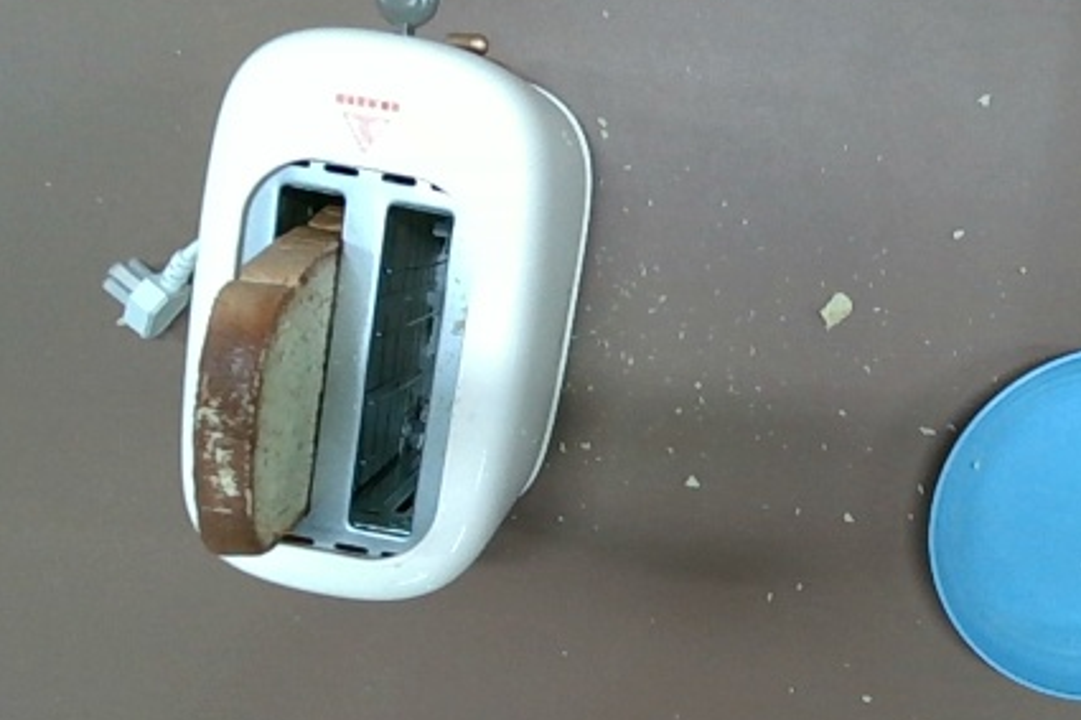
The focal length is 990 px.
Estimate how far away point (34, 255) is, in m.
0.531
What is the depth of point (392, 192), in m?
0.364
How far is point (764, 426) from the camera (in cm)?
53.8
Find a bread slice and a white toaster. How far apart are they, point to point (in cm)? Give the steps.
Bread slice: pixel (260, 375), depth ≈ 30.7 cm
White toaster: pixel (454, 164), depth ≈ 36.0 cm
Gap across the image ≈ 9.2 cm
Depth gap = 36.0 - 30.7 = 5.3 cm
Straight-line distance = √(gap across the image² + depth gap²) = √(9.2² + 5.3²) = 10.6 cm
